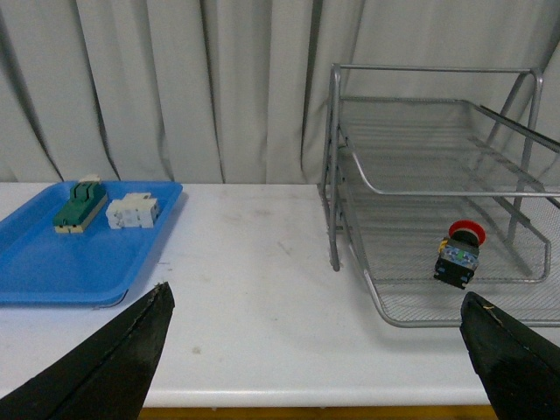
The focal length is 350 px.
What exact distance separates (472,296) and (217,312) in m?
0.38

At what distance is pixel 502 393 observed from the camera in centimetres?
8.2

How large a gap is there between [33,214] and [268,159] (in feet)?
1.43

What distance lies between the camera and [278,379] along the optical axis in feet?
1.16

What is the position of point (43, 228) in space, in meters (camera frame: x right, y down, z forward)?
(-0.404, 0.023, 0.591)

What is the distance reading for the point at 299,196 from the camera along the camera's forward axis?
2.362 feet

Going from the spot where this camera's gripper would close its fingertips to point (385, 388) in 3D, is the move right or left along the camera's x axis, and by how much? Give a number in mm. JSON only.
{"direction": "right", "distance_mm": 96}

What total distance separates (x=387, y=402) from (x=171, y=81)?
0.58 m

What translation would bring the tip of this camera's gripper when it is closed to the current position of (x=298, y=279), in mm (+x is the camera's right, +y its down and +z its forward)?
(18, 69, 389)

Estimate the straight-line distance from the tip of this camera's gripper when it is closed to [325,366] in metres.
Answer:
0.30

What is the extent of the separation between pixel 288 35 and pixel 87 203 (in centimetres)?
44.8

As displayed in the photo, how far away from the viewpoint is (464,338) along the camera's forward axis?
97 millimetres

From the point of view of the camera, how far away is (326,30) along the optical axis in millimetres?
570

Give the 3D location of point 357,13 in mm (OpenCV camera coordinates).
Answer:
(125, -325, 558)

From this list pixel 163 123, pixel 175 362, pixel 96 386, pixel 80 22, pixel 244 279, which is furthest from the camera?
pixel 163 123

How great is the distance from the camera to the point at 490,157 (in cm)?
60.2

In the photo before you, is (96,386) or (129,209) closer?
(96,386)

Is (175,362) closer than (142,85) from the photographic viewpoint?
Yes

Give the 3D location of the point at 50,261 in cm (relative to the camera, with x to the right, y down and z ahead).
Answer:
(-34.2, 6.8, 51.7)

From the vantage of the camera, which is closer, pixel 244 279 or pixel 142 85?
pixel 244 279

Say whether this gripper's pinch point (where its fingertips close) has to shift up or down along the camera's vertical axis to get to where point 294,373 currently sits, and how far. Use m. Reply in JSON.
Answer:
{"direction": "down", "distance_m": 0.143}

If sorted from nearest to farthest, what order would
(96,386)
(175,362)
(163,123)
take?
(96,386), (175,362), (163,123)

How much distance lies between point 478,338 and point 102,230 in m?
0.61

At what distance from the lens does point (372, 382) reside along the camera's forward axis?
1.158 feet

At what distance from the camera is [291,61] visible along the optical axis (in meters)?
0.59

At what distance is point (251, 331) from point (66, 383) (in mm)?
363

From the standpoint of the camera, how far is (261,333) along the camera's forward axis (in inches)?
16.00
